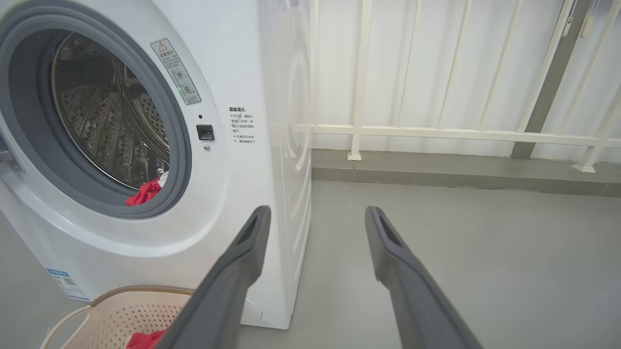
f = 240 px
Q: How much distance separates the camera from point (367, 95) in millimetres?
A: 1066mm
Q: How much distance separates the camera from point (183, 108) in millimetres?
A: 314mm
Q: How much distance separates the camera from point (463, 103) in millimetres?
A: 1045mm
